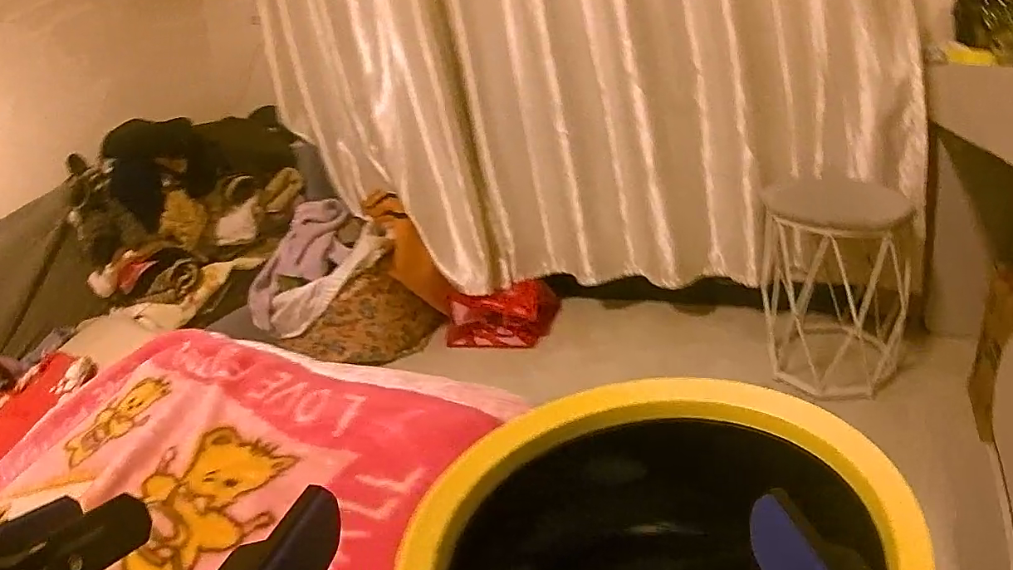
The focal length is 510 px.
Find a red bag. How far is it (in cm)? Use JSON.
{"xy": [505, 310], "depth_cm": 158.3}
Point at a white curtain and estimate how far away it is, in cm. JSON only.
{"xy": [592, 56], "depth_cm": 119.0}
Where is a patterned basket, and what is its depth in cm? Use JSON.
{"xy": [359, 306], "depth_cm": 148.5}
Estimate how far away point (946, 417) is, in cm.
88.1
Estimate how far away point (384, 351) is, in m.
1.59
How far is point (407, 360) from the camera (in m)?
1.62
